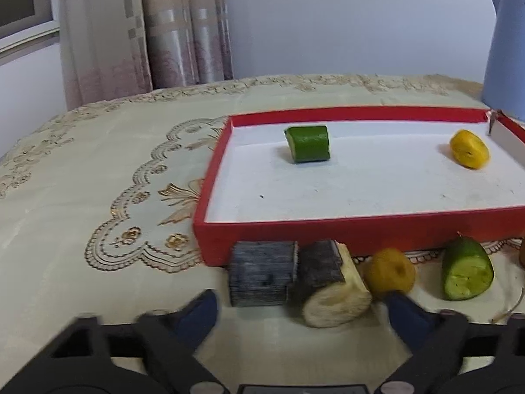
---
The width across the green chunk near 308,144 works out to 3.6 cm.
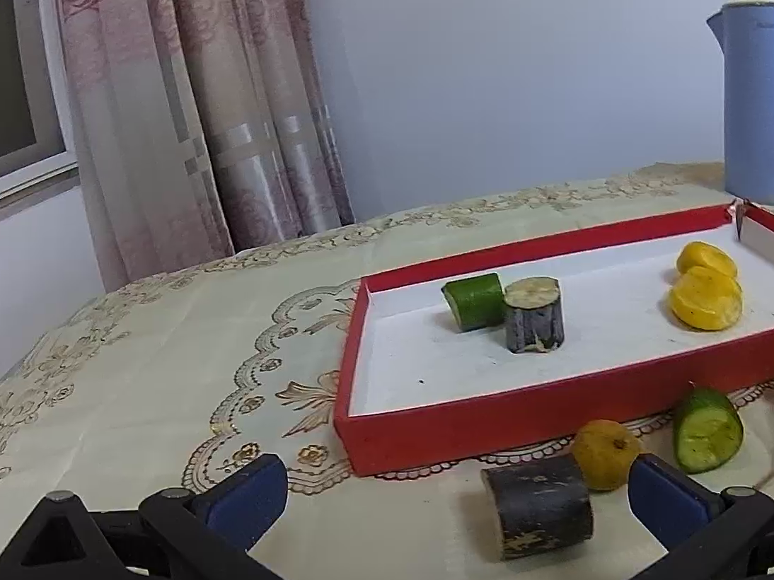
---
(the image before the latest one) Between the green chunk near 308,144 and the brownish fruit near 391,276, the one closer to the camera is the brownish fruit.
